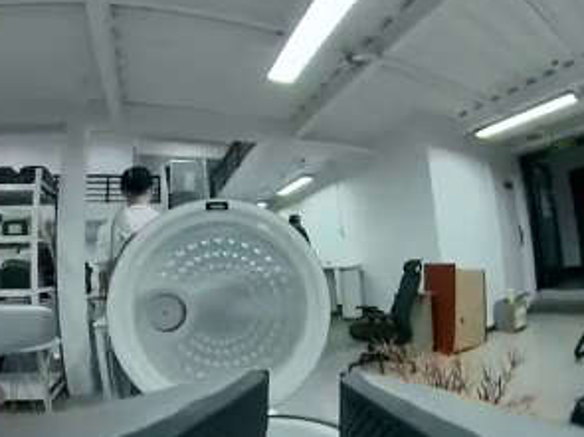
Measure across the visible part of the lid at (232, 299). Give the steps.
Physical size ≈ 26.8 cm
Edge pixels: (107, 292), (329, 305)
Size in pixels = sqrt((329 - 107)^2 + (305 - 292)^2) = 222 px
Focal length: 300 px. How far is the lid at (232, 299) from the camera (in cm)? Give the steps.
Depth = focal length * physical size / size in pixels = 300 * 26.8 / 222 = 36.2 cm
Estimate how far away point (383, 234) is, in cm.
381.4
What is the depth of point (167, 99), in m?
2.787
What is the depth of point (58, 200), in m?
2.363
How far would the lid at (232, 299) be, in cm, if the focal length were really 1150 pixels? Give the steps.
Depth = focal length * physical size / size in pixels = 1150 * 26.8 / 222 = 138.8 cm
